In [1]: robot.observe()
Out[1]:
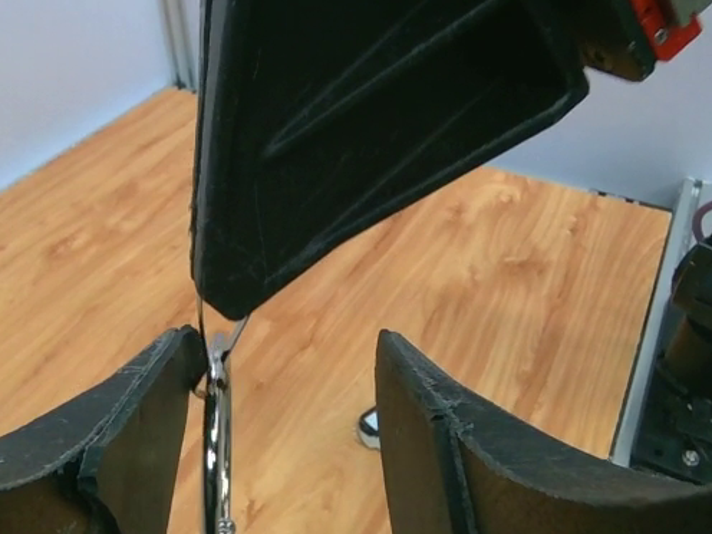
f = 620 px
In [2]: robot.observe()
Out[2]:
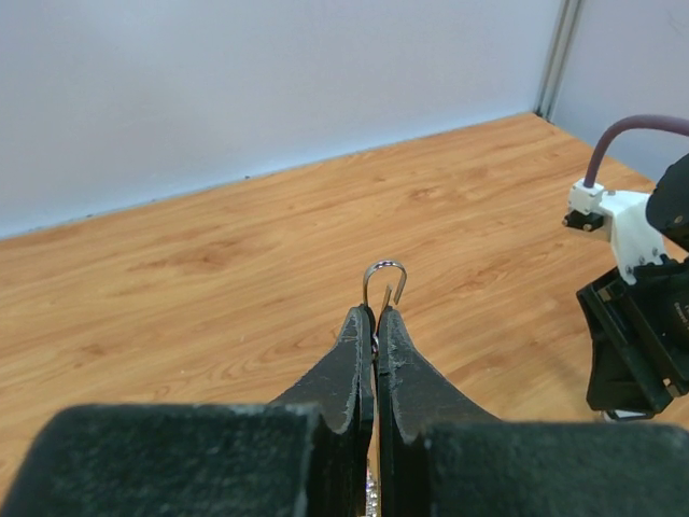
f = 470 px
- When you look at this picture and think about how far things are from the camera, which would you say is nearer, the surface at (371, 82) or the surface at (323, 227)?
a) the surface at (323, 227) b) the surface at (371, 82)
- a
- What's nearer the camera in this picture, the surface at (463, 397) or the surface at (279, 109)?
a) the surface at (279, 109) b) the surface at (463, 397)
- b
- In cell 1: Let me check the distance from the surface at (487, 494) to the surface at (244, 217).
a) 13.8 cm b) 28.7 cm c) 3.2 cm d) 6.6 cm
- d
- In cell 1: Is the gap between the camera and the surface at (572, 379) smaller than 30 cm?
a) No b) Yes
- a
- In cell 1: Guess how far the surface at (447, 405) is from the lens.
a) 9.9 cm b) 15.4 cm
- a
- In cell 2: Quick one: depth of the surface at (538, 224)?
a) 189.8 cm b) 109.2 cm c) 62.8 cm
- c
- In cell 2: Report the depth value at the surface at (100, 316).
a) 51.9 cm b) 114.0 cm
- a
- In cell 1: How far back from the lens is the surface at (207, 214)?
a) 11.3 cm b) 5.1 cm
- a
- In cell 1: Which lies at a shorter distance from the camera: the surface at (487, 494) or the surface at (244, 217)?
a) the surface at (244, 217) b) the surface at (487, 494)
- b
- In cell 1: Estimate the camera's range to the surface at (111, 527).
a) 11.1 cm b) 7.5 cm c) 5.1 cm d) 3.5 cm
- b
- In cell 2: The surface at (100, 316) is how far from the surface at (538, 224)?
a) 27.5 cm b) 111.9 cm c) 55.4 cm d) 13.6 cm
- c
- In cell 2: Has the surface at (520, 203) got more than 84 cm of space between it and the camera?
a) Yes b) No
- b
